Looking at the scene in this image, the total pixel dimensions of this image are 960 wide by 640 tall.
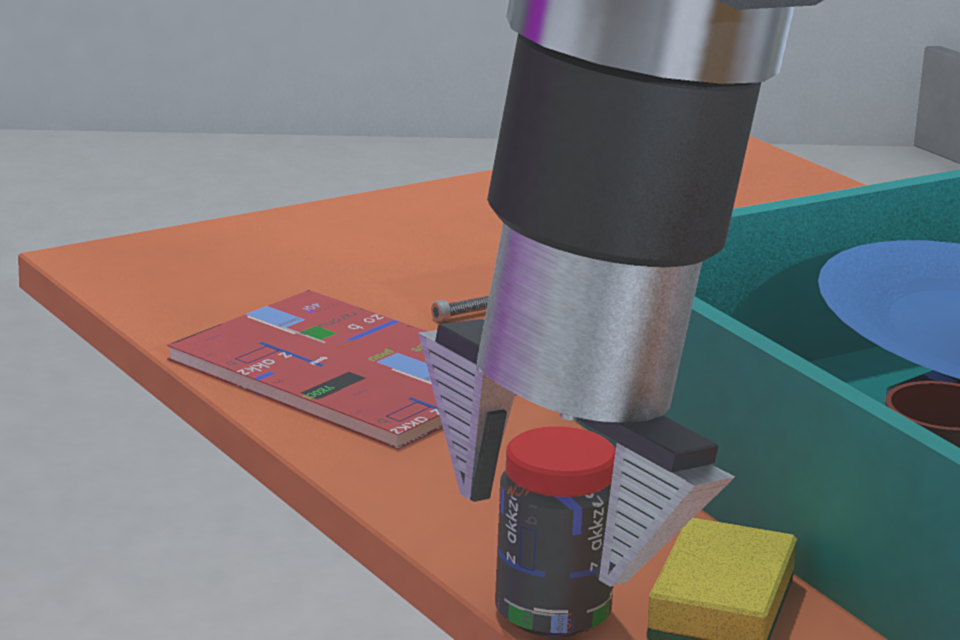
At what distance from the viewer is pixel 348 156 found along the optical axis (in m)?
4.453

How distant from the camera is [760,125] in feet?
15.122

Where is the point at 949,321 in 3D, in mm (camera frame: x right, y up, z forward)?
(297, -1, 1439)

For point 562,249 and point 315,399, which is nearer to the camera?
point 562,249

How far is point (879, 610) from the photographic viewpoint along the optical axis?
4.011 feet

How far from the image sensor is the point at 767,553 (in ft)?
4.090

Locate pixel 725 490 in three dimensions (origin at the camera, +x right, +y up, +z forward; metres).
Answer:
(0.143, -0.100, 1.330)

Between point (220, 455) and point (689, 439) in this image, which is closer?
point (689, 439)

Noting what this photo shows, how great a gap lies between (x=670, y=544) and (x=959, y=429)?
7.00 inches

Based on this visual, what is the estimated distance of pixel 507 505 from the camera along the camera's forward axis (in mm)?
1192

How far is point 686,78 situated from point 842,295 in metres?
0.873

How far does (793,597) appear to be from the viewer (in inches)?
49.59

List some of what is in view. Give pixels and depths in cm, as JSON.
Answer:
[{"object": "jar", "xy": [553, 531], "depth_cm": 118.0}, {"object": "book", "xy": [324, 365], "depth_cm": 150.7}]

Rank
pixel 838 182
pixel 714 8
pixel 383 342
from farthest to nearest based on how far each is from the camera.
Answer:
pixel 838 182 > pixel 383 342 > pixel 714 8

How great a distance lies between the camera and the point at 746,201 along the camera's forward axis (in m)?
1.880

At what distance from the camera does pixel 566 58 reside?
22.82 inches

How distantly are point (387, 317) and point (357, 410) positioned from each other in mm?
158

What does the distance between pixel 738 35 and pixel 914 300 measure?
3.009ft
